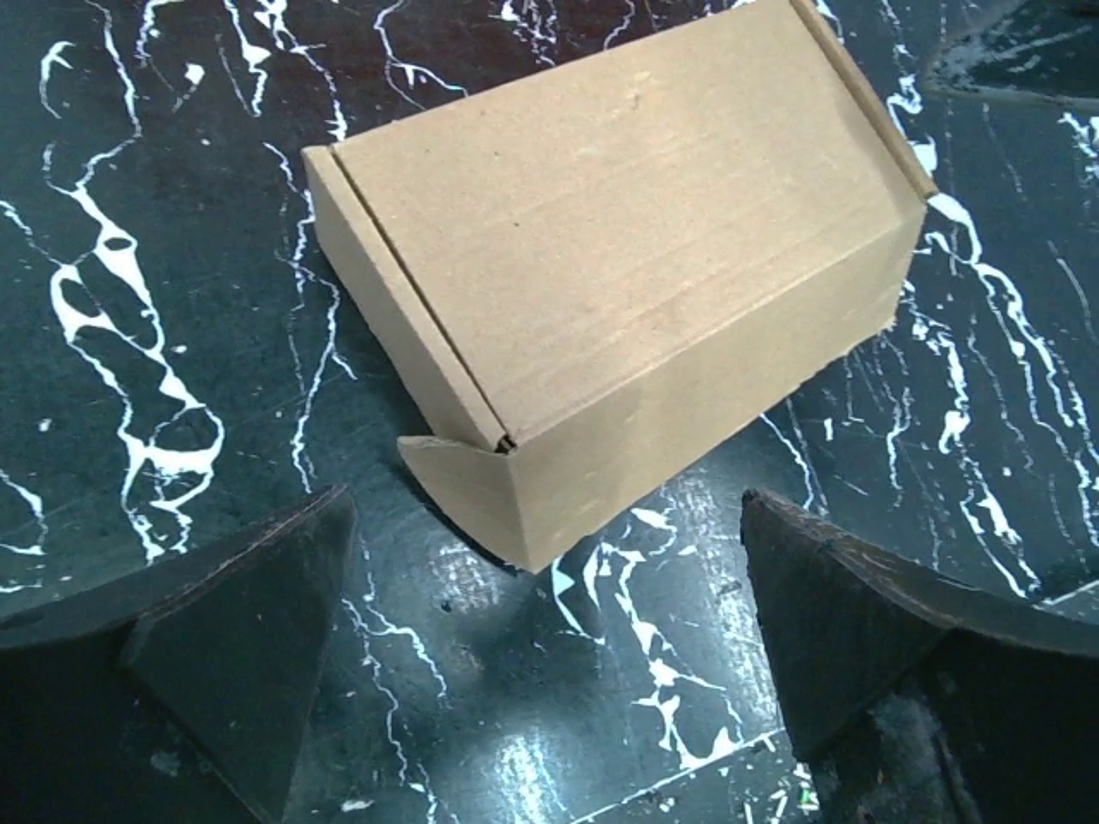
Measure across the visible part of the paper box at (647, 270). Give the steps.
Real size ≈ 12.5 cm
Edge pixels: (569, 64), (715, 445)
Size in pixels = √((715 − 569)² + (445 − 64)²) = 408 px
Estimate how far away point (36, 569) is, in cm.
17.1
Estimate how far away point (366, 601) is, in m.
0.191
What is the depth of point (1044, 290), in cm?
30.8
